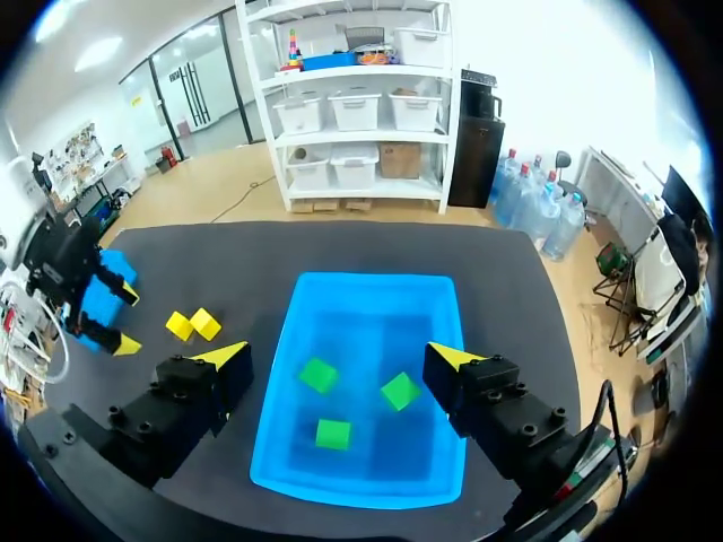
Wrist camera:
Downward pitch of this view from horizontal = 51 deg
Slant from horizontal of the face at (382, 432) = 0 deg
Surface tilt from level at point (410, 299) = 90 deg
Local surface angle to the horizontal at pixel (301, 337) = 88 deg
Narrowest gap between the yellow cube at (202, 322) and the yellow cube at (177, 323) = 1.2cm
